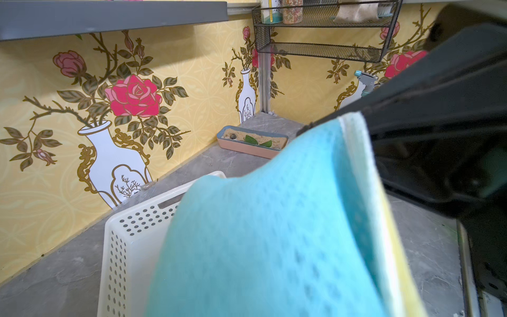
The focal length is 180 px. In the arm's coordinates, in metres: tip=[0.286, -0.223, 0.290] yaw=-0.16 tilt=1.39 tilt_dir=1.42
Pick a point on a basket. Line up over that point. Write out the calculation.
Basket: pixel (131, 219)
Where the gripper would land: below the picture
Error right in the picture ≈ -0.283 m
Error up in the picture ≈ 0.182 m
Picture right, in the arm's axes = (cos(yaw), sin(yaw)) = (cos(-0.16), sin(-0.16)) = (0.987, -0.159)
Picture up, in the arm's axes = (-sin(yaw), cos(yaw)) = (0.159, 0.987)
Move = error right × picture right + error up × picture up = -0.283 × (0.987, -0.159) + 0.182 × (0.159, 0.987) = (-0.250, 0.225) m
Goal = tip + move = (0.286, -0.223) + (-0.250, 0.225) = (0.036, 0.002) m
Distance to move = √((-0.250)² + 0.225²) = 0.336 m
Lined up already (within 0.02 m)? 0.336 ≥ 0.02, so no
